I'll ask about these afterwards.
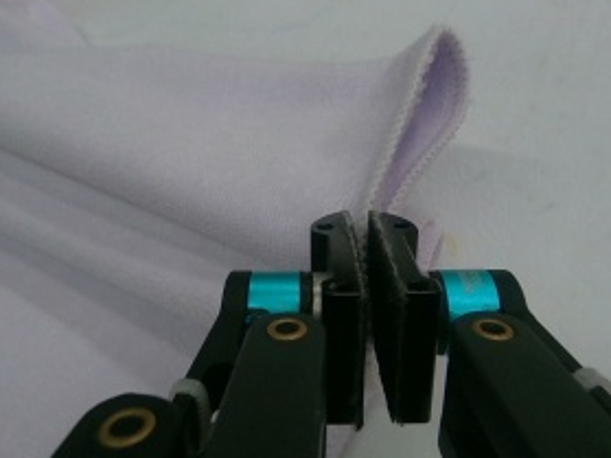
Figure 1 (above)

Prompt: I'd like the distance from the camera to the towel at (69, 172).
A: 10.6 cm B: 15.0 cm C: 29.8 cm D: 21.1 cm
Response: D

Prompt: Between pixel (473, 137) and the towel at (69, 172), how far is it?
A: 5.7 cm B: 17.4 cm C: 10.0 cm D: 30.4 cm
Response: B

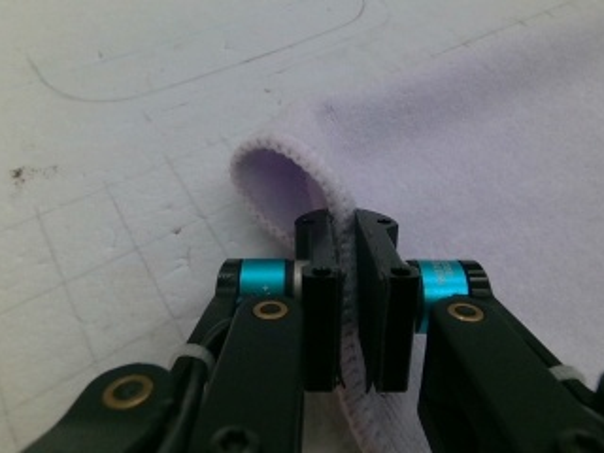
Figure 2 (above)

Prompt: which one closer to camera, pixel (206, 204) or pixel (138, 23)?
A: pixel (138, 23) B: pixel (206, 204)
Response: B

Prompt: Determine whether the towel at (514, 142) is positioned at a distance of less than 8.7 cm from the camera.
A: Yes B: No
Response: B

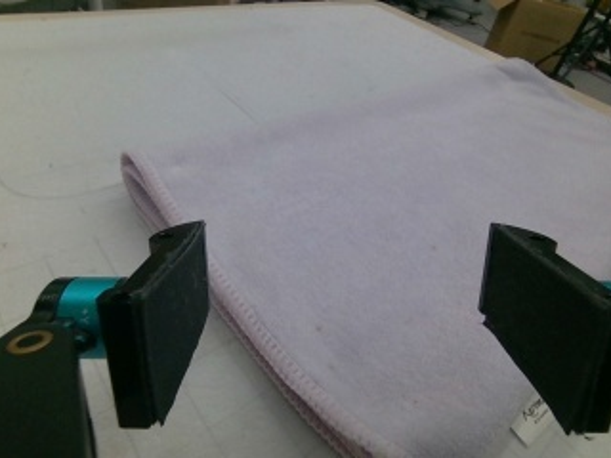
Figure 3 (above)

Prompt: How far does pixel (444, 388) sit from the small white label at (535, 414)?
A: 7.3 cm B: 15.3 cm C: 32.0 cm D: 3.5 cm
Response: D

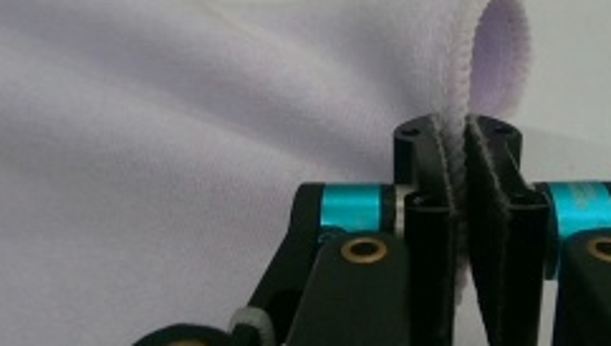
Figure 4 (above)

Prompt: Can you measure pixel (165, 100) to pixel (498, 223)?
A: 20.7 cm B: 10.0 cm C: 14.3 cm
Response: C

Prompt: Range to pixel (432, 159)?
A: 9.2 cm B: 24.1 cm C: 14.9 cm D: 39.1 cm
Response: A

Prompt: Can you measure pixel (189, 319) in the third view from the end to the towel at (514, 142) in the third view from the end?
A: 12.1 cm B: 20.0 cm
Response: A

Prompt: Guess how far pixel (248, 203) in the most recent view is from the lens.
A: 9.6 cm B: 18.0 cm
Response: B

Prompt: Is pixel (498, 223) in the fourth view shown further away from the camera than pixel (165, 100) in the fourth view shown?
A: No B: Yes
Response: A

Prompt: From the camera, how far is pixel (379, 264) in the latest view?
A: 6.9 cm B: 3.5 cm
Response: A

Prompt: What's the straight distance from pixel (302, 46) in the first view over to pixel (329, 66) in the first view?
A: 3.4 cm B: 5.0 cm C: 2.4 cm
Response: B

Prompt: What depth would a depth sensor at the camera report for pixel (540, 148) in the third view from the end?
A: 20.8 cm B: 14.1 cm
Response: B

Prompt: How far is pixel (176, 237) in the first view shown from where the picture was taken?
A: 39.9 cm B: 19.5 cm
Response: B

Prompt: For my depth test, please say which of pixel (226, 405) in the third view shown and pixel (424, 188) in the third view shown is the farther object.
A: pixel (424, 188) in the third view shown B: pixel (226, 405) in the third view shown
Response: A

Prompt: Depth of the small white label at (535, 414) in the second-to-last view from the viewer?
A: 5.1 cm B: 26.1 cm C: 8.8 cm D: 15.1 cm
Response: D

